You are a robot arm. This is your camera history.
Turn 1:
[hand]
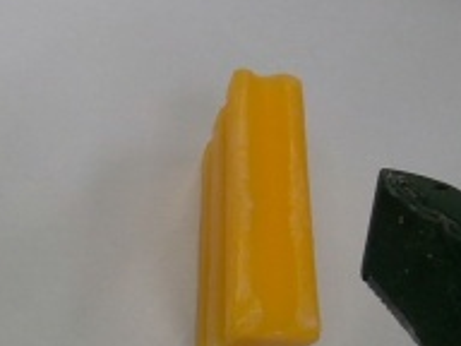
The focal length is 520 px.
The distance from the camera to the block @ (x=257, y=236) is 18.1 centimetres.
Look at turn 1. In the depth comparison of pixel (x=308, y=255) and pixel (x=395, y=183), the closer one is pixel (x=395, y=183).
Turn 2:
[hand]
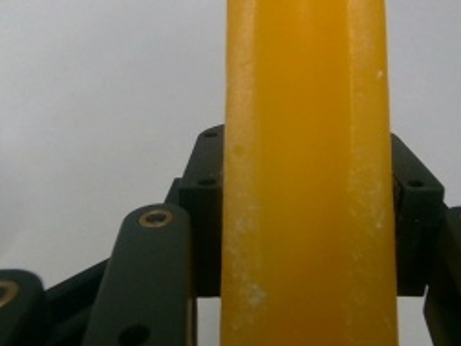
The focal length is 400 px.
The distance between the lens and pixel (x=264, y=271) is 6.4 centimetres.
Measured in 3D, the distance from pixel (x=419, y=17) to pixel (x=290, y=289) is 25.0 centimetres.
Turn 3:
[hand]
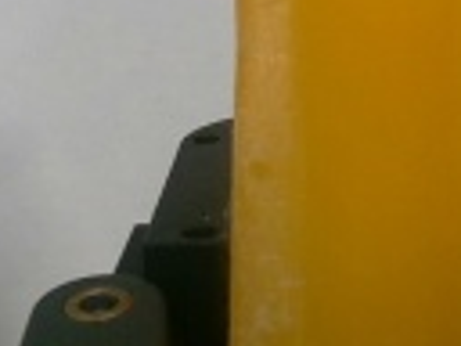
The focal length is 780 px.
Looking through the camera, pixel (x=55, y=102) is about 26.1 centimetres away.
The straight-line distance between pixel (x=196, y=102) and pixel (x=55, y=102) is 4.5 centimetres.
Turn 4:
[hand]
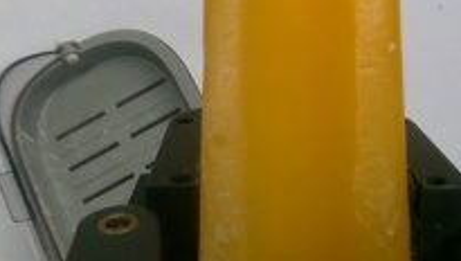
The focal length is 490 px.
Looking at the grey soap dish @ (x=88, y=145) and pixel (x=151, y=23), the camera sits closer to the grey soap dish @ (x=88, y=145).
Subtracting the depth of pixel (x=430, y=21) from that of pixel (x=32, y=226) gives -8.6 centimetres.
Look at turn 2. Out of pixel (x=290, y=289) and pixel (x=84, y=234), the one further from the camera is pixel (x=84, y=234).
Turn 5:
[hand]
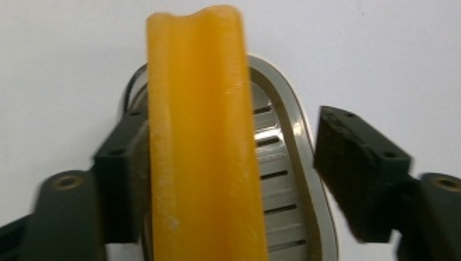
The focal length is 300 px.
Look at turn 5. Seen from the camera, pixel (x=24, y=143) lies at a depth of 16.5 centimetres.
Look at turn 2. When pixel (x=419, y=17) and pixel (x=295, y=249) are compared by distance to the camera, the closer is pixel (x=295, y=249).
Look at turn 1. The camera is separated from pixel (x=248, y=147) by 19.8 centimetres.
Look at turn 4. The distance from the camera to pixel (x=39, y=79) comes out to 22.4 centimetres.
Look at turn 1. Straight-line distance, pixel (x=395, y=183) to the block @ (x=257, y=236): 8.1 centimetres.
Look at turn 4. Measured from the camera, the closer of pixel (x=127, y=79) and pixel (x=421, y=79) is pixel (x=127, y=79).
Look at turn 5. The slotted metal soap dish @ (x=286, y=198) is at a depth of 14.5 centimetres.
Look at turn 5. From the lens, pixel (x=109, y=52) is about 18.8 centimetres away.
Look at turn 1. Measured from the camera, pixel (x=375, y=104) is 31.3 centimetres away.
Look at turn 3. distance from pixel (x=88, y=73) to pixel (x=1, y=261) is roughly 6.7 centimetres
